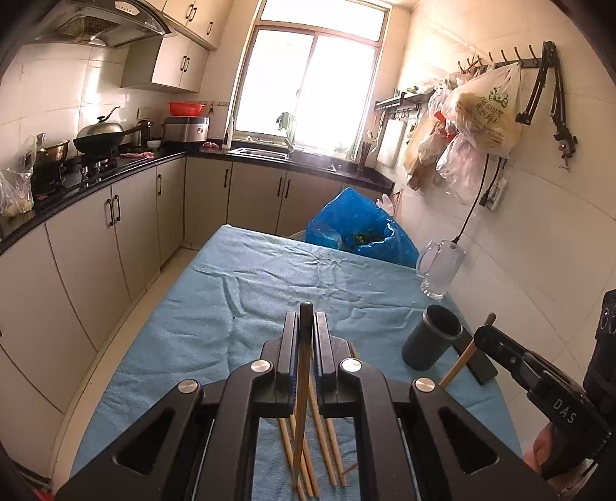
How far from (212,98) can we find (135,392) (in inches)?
86.08

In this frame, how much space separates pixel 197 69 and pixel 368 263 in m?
2.044

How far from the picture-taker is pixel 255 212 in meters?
1.593

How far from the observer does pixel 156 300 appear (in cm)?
122.5

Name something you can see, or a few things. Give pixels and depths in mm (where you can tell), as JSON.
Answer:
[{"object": "wooden chopstick", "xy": [302, 389]}, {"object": "blue plastic bag", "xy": [358, 227], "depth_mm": 941}]

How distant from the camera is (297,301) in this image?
46.2 centimetres

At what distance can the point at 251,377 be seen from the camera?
0.237ft

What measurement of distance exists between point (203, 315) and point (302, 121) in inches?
77.38

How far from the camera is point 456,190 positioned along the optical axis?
0.689 m

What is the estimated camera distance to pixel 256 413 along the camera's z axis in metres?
0.064

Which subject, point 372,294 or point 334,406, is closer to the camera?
point 334,406

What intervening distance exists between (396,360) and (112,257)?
1197mm

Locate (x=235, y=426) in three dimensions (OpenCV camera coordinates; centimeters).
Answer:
(-2.0, 4.7, 5.1)

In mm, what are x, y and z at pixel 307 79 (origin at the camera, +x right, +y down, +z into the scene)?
(8, -1548, 1636)

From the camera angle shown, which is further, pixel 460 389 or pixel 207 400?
pixel 460 389

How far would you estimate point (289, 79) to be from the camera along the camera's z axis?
5.388ft

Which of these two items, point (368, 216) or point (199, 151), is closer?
point (368, 216)

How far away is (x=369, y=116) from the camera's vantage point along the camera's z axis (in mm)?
1709
